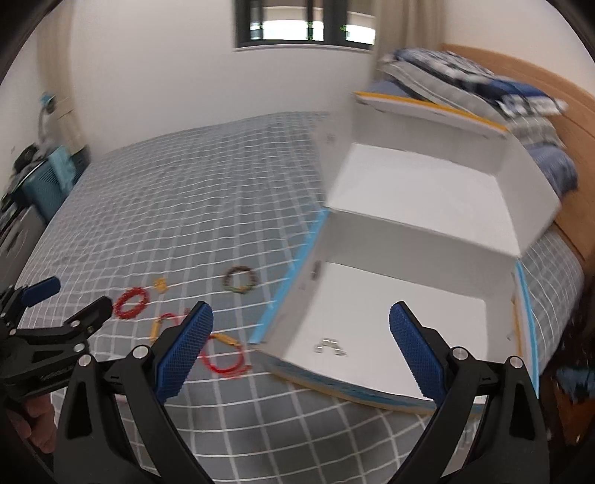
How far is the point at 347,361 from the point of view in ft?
0.925

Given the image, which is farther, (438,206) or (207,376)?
(438,206)

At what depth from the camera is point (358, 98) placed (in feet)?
1.252

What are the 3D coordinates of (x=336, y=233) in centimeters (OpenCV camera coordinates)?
(5.2, -1.4, 36.5)

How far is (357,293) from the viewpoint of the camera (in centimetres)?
36.3

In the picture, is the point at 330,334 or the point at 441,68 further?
the point at 441,68

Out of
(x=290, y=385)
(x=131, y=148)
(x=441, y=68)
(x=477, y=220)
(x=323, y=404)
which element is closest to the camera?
(x=323, y=404)

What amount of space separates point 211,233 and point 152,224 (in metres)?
0.201

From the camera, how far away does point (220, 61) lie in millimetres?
779

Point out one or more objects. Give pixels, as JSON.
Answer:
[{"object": "wooden headboard", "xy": [567, 90]}]

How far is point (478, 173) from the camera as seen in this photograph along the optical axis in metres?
0.366

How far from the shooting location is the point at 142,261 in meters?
0.407

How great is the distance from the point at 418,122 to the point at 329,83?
83.3 centimetres

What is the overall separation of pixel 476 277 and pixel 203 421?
460 mm

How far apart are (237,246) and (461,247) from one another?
1.318ft

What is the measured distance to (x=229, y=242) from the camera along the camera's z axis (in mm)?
458

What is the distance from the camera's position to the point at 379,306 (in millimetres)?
342

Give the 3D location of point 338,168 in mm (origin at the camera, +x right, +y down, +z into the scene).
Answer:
(58, -125, 368)
